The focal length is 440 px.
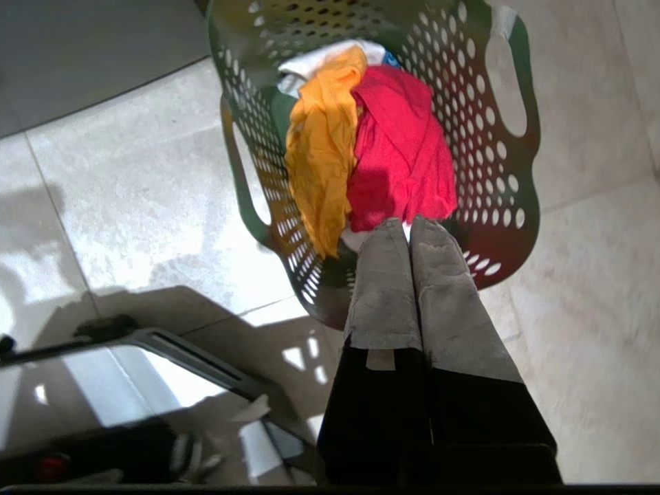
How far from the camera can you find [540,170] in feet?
2.521

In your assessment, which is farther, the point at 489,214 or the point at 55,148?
the point at 55,148

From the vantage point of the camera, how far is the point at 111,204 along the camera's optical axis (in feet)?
2.452

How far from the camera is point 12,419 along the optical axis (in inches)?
20.53

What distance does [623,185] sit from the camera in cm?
77.1

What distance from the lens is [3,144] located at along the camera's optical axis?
73.5 cm

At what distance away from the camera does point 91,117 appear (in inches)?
28.98

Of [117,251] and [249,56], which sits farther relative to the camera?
[117,251]

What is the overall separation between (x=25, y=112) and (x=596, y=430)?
107.6cm

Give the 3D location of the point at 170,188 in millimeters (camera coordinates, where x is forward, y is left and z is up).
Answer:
(748, 257, 97)

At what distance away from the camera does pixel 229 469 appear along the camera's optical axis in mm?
540

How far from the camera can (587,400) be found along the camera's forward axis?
0.788m

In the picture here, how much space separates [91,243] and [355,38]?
524 mm

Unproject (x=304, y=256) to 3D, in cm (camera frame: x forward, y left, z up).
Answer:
(56.4, 3.0, -1.0)

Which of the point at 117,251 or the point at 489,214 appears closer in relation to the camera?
the point at 489,214

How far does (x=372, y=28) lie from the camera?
2.053 feet

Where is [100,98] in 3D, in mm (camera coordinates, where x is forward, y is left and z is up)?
(710, 347, 227)

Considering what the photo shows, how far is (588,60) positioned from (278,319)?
0.713m

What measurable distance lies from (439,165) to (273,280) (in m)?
0.333

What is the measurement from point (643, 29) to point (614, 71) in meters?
0.092

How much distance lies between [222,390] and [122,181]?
1.325ft
